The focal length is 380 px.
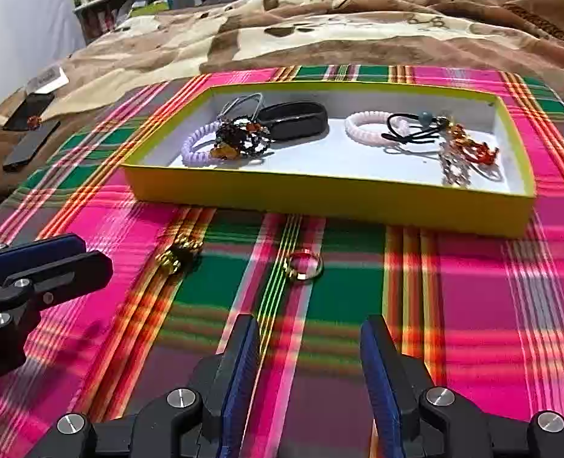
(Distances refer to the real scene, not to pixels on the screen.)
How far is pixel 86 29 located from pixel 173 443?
9.271 feet

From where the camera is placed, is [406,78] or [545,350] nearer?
[545,350]

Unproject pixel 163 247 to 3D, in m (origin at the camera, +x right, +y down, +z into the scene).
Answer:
(-0.077, 0.012, 0.235)

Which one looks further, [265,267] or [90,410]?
[265,267]

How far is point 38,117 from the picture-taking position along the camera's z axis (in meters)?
0.69

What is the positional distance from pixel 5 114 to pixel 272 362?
3.013ft

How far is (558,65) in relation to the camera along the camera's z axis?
55.6 cm

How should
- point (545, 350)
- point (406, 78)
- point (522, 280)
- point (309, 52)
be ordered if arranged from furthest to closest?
1. point (309, 52)
2. point (406, 78)
3. point (522, 280)
4. point (545, 350)

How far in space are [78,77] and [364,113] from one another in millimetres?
834

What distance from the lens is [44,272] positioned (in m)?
0.14

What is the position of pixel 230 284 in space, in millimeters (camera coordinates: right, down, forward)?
(-28, 31, 204)

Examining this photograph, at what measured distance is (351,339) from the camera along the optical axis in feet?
0.55

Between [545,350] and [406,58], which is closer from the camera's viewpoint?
[545,350]

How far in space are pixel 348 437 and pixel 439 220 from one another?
131 millimetres

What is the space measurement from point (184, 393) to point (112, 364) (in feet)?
0.39

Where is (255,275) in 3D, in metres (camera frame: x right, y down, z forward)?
(-0.015, 0.026, 0.207)

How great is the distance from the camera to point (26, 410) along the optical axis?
0.15m

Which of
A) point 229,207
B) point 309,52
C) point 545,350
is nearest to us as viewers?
point 545,350

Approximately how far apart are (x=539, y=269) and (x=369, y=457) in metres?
0.14

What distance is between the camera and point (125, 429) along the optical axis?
7.3 centimetres

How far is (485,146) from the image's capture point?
24.5 cm

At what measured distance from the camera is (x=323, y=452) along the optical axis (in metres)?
0.13

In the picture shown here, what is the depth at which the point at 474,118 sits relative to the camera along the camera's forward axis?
0.938ft
